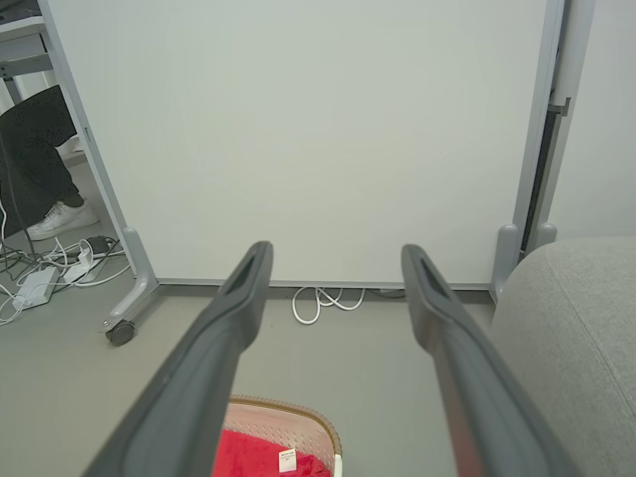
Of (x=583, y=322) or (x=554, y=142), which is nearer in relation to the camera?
(x=583, y=322)

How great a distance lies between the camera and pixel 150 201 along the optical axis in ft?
2.785

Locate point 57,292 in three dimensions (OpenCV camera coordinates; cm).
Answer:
(-87.6, 18.2, 112.0)

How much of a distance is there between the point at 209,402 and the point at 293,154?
26.89 inches

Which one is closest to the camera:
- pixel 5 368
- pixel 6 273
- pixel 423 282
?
pixel 423 282

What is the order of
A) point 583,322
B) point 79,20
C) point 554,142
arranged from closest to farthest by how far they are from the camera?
point 583,322 < point 554,142 < point 79,20

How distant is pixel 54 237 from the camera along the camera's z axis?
159.5 cm

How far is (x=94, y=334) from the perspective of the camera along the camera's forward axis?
2.971 ft

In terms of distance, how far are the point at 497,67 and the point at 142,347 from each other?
3.306 feet

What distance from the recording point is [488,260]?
0.741 meters

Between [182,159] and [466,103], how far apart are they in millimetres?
627

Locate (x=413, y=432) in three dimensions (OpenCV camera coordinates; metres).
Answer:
(0.168, 0.346, 0.562)

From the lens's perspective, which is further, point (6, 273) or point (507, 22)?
point (6, 273)

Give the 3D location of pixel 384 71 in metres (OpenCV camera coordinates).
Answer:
(0.125, -0.315, 0.599)

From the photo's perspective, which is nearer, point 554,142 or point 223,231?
point 554,142

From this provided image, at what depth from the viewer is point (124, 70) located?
27.55 inches

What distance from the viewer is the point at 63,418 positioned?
68.1 cm

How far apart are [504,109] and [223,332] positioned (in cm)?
68.6

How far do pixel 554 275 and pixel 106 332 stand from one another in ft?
3.116

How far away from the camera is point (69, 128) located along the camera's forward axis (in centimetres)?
157.1

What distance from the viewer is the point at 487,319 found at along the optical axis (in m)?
0.763

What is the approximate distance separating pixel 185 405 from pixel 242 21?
71.2 centimetres

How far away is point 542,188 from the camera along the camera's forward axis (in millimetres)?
641
